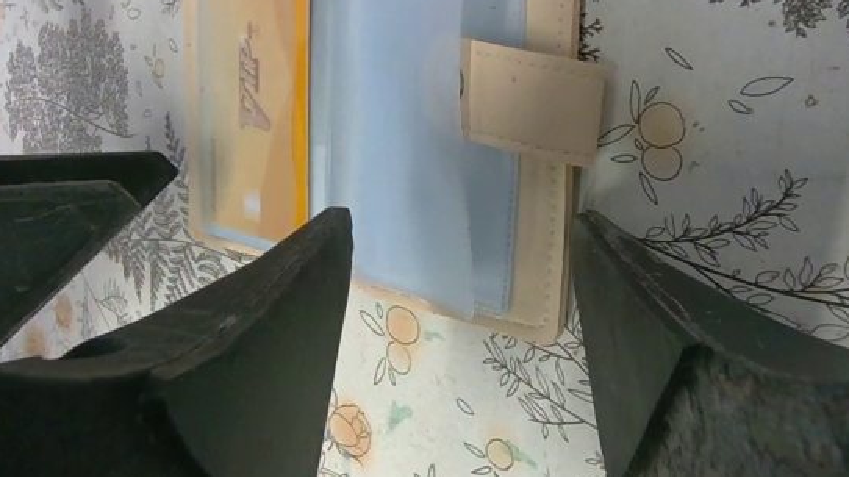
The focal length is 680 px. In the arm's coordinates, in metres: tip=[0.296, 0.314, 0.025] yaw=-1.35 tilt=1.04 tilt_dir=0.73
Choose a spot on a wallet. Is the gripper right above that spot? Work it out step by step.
Wallet: at (396, 96)
Spot straight below the gripper: (508, 218)
Error right in the image ≈ -0.031 m
Error up in the image ≈ 0.030 m
Image right, in the arm's axes = (cos(yaw), sin(yaw)) = (cos(-1.35), sin(-1.35)) = (0.219, -0.976)
Image up, in the arm's axes = (-sin(yaw), cos(yaw)) = (0.976, 0.219)
Move = error right · image right + error up · image up = -0.031 · (0.219, -0.976) + 0.030 · (0.976, 0.219) = (0.022, 0.037) m
New position = tip + move = (0.296, 0.314) + (0.022, 0.037) = (0.318, 0.351) m
Distance to move = √(0.022² + 0.037²) = 0.043 m
Lined up (within 0.02 m)? 0.043 ≥ 0.02, so no
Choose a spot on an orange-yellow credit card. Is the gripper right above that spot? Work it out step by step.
Orange-yellow credit card: at (252, 41)
Spot straight below the gripper: (508, 218)
Error right in the image ≈ -0.089 m
Error up in the image ≈ 0.049 m
Image right, in the arm's axes = (cos(yaw), sin(yaw)) = (cos(-1.35), sin(-1.35)) = (0.219, -0.976)
Image up, in the arm's axes = (-sin(yaw), cos(yaw)) = (0.976, 0.219)
Move = error right · image right + error up · image up = -0.089 · (0.219, -0.976) + 0.049 · (0.976, 0.219) = (0.028, 0.098) m
New position = tip + move = (0.296, 0.314) + (0.028, 0.098) = (0.324, 0.412) m
Distance to move = √(0.028² + 0.098²) = 0.102 m
Lined up (within 0.02 m)? 0.102 ≥ 0.02, so no
